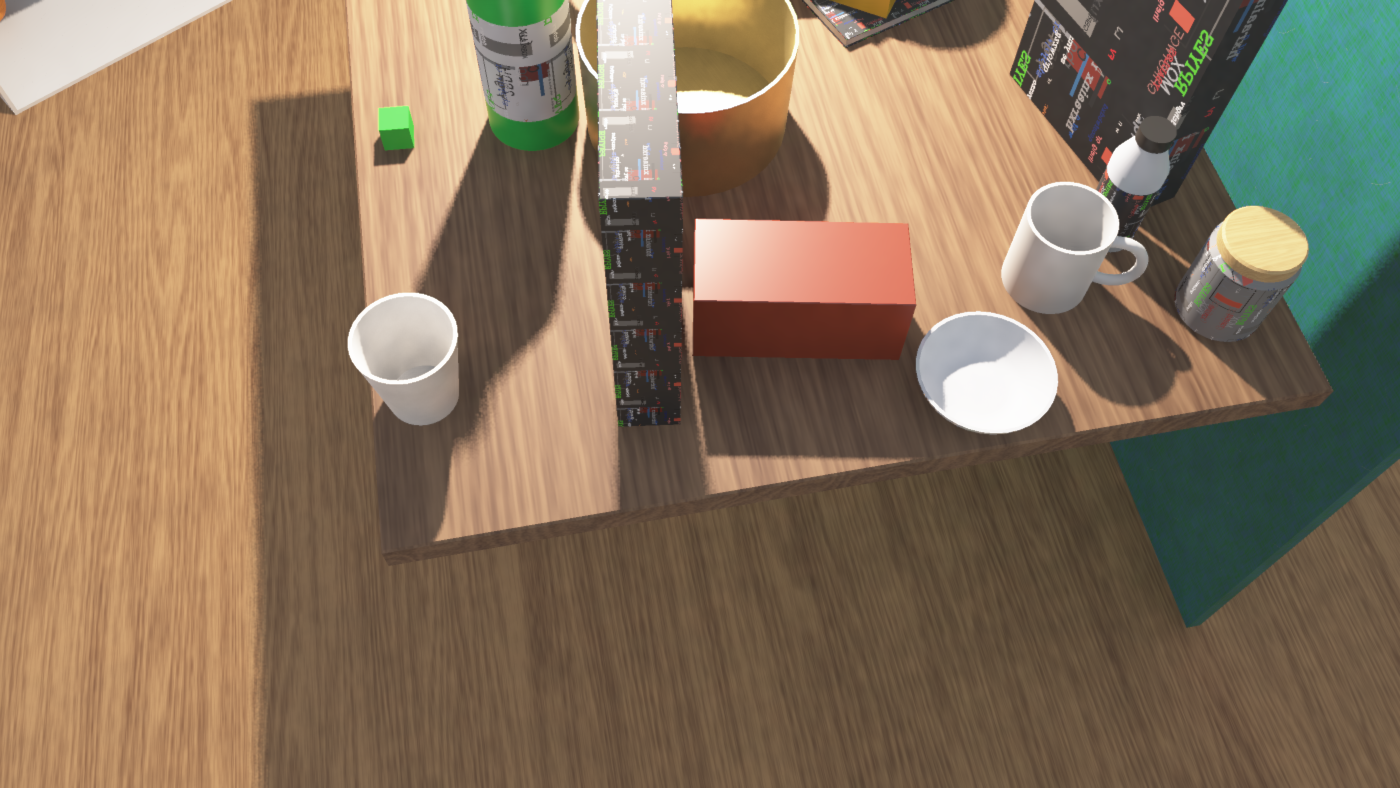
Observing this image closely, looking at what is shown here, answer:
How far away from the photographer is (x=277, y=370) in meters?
1.79

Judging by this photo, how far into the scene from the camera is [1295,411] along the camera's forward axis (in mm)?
1294

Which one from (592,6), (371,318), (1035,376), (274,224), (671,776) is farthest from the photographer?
(274,224)

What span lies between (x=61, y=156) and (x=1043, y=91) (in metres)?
1.65

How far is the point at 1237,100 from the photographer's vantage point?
4.292ft

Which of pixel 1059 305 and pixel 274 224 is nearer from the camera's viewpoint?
pixel 1059 305

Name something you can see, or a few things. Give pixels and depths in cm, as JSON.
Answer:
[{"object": "mug", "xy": [1067, 227], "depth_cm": 104.9}, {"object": "box", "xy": [641, 206], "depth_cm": 72.9}]

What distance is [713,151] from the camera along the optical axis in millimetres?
1049

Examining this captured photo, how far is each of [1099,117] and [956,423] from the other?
34.8 cm

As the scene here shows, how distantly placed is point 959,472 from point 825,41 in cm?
74.8

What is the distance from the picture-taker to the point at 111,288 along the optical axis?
185.5cm

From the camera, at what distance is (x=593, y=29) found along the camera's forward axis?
109.9cm

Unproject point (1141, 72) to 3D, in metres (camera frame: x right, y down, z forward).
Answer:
(0.379, -0.276, 1.007)

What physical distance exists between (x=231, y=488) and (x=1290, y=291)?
4.592 feet

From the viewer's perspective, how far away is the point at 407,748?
4.958ft

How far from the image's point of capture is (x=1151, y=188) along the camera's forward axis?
1002 mm

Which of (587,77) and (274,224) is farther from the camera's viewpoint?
(274,224)

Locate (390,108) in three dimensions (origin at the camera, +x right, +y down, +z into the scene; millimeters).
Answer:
(-293, -271, 1112)
